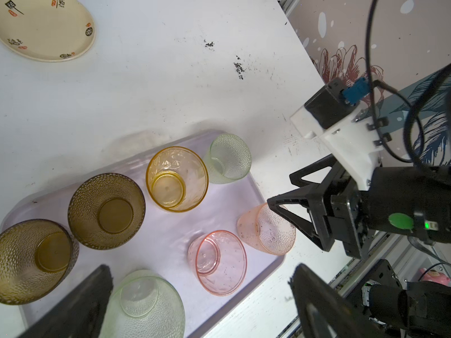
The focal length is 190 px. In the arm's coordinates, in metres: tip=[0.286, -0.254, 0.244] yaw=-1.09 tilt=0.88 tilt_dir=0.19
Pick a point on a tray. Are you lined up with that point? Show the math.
Tray: at (156, 250)
Going straight down, the gripper lands at: (152, 251)
Gap right in the picture ≈ 0.005 m
Gap up in the picture ≈ 0.001 m
Picture right, in the arm's axes = (cos(yaw), sin(yaw)) = (cos(-1.09), sin(-1.09)) = (0.462, -0.887)
Picture up, in the arm's axes = (-sin(yaw), cos(yaw)) = (0.887, 0.462)
Move = gap right × picture right + gap up × picture up = 0.005 × (0.462, -0.887) + 0.001 × (0.887, 0.462) = (0.003, -0.004) m
Target = tip + move = (0.286, -0.254) + (0.003, -0.004) = (0.289, -0.258) m
Distance to move = √(0.003² + (-0.004)²) = 0.005 m
Lined up (within 0.02 m)? 0.005 < 0.02, so yes
